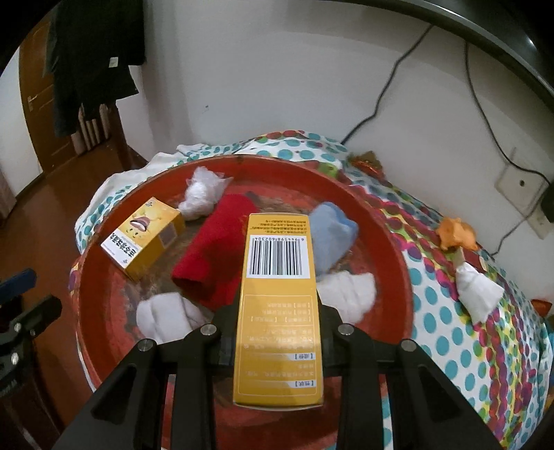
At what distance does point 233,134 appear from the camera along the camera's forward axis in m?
0.556

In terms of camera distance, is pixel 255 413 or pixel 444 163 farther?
pixel 444 163

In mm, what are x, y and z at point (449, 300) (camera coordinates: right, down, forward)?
(225, 85, 199)

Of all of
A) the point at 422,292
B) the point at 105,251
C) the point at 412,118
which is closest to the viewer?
the point at 105,251

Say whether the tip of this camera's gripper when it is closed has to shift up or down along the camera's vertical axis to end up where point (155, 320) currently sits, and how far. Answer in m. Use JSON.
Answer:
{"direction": "down", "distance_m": 0.021}

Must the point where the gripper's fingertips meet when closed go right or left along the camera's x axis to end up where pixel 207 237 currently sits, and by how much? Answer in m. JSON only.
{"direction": "left", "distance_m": 0.056}

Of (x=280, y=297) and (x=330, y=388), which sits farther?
(x=330, y=388)

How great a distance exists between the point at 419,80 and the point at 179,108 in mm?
775

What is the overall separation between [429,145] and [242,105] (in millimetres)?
441

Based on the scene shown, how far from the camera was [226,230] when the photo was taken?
17.5cm

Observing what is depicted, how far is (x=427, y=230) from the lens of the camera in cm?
27.8

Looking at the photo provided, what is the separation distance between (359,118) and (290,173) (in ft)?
0.626

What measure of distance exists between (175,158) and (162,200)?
410 millimetres

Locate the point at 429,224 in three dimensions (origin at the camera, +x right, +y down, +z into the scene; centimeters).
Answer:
(25.4, -1.8, 28.8)

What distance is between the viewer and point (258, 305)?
73 mm

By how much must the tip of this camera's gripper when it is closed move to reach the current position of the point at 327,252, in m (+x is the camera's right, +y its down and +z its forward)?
(0.041, -0.022, 0.045)

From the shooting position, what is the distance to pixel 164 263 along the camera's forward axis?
198mm

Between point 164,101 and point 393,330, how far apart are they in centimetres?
101.9

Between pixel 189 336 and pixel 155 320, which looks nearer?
pixel 189 336

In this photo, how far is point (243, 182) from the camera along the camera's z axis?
0.947ft

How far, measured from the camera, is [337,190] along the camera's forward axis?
0.255 m

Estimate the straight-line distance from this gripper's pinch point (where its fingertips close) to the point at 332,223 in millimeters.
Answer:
96

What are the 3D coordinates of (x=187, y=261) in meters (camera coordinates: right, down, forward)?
(-0.068, 0.020, 0.152)

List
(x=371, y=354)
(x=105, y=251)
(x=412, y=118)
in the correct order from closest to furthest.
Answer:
1. (x=371, y=354)
2. (x=105, y=251)
3. (x=412, y=118)

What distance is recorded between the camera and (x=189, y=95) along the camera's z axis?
1.871ft

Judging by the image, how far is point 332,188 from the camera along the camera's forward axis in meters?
0.258

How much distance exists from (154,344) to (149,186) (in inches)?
8.73
